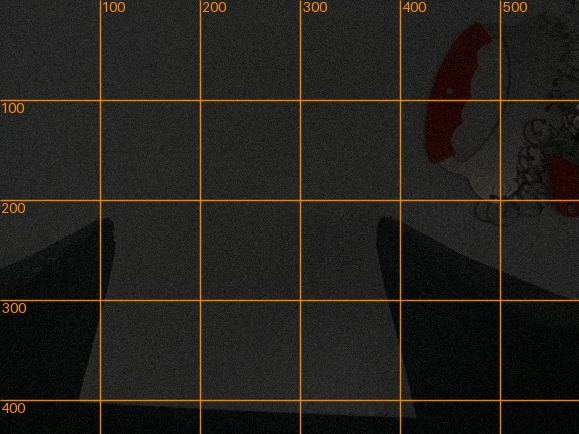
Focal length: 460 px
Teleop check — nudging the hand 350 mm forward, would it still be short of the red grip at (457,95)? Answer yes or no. no
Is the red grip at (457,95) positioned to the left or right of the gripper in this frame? right
